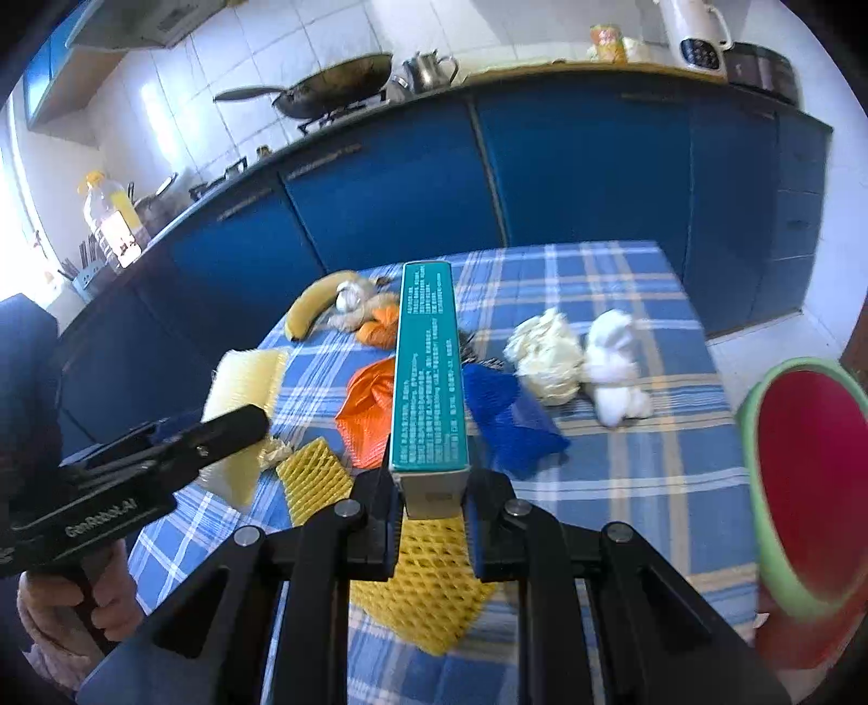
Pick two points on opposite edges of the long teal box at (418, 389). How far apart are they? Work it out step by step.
Physical span ≈ 1.8 cm
Edge pixels: (394, 389), (461, 389)
Apparent span = 461 - 394 = 67 px
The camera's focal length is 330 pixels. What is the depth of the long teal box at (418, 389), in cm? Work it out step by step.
Depth = focal length × physical span / apparent span = 330 × 1.8 / 67 = 8.9 cm
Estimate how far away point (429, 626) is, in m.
0.129
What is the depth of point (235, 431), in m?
0.131
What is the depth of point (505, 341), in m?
0.298
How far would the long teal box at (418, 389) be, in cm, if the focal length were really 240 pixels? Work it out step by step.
Depth = focal length × physical span / apparent span = 240 × 1.8 / 67 = 6.4 cm
